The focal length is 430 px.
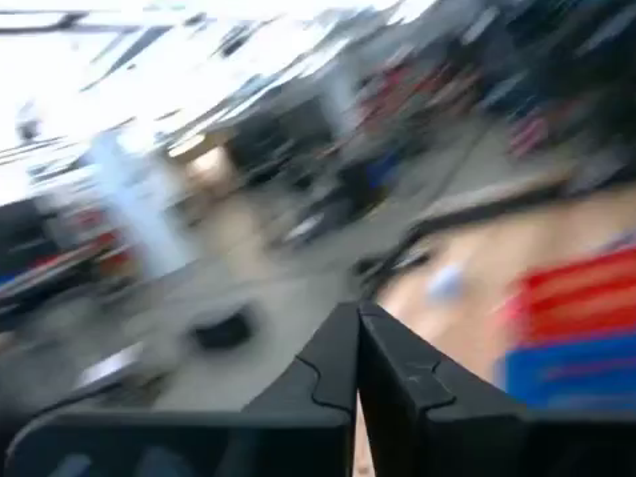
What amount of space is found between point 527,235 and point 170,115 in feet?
13.92

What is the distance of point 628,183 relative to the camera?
62.3 cm

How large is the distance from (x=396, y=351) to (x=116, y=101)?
4.67 metres

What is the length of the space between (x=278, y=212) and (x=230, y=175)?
2.067 feet

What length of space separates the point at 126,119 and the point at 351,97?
2225mm

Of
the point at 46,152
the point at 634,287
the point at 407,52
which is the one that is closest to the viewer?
the point at 634,287

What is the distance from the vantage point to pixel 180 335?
3608mm

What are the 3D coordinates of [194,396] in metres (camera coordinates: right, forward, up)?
(-0.736, 2.543, -0.937)

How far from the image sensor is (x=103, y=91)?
4.05 metres

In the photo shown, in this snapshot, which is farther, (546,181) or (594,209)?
(546,181)

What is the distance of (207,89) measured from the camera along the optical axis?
429.9 centimetres

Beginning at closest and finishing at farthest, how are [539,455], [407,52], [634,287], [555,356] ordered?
[539,455] → [555,356] → [634,287] → [407,52]

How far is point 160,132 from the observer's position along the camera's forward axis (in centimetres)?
427.8

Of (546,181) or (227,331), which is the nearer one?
(546,181)

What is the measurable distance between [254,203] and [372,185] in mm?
1275

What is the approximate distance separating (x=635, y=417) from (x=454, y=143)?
479.4cm

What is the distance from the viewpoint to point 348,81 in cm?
438.0

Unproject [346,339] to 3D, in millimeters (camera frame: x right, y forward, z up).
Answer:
(5, 81, -19)

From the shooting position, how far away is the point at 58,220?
301.7 cm

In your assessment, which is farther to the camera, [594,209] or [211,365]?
[211,365]

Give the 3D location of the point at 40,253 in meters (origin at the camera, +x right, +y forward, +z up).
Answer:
(-1.888, 2.912, -0.105)

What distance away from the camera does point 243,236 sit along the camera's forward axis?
4577 mm

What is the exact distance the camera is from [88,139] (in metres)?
4.04
